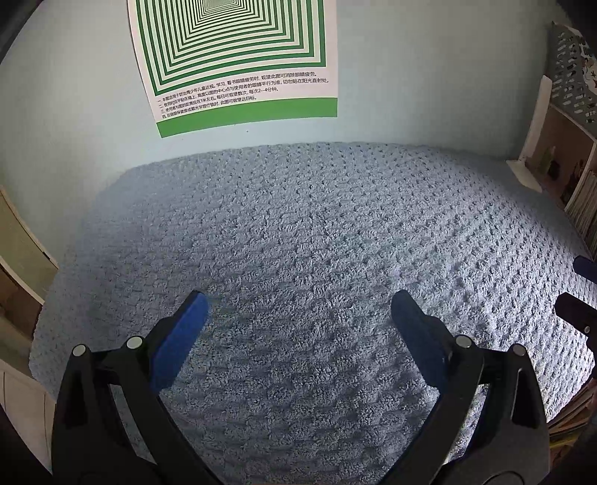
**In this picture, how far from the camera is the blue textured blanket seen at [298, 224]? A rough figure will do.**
Looks like 36 centimetres.

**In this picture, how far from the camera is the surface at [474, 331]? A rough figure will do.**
Looks like 21 centimetres.

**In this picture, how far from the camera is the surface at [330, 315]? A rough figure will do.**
Looks like 26 centimetres.

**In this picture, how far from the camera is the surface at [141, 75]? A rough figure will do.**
Looks like 39 centimetres.

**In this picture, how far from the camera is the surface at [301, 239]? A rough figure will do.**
Looks like 34 centimetres.

